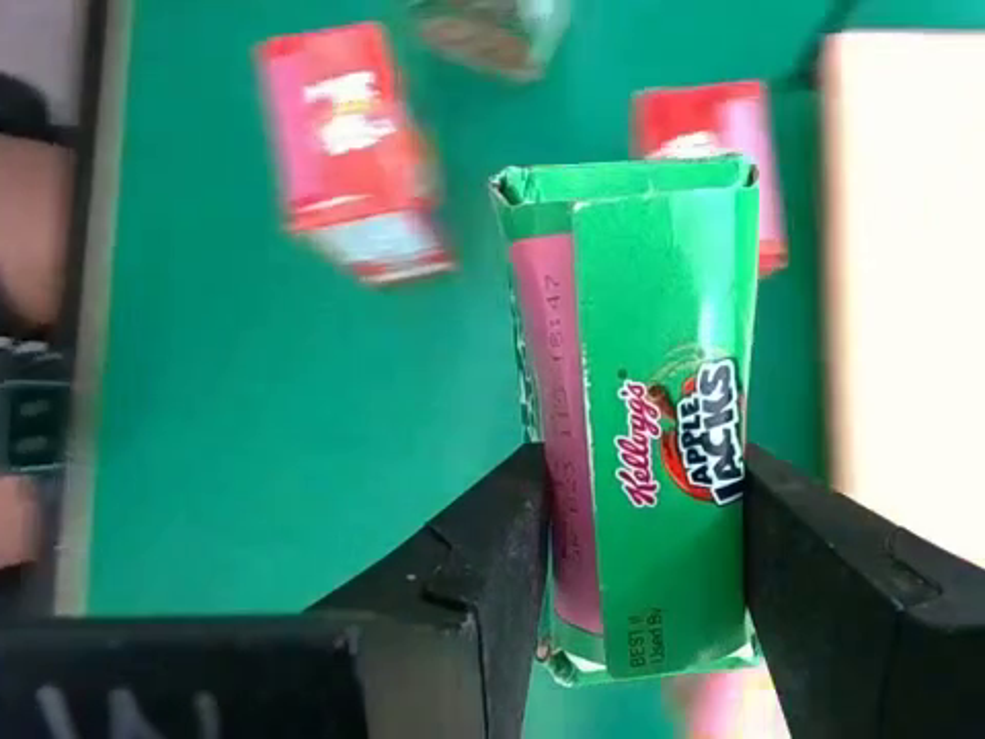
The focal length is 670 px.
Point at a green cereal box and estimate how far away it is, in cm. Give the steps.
Pixel: (628, 232)
Endpoints: (622, 163), (659, 675)
Span in the image = √((659 − 622)² + (675 − 163)²) = 513 px
True span ≈ 7.1 cm
Depth = focal length × true span / span in the image = 670 × 7.1 / 513 = 9.3 cm
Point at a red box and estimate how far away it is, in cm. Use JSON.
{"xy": [692, 122], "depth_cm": 24.6}
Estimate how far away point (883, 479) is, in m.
0.318
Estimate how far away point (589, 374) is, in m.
0.089
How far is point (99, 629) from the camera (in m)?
0.035
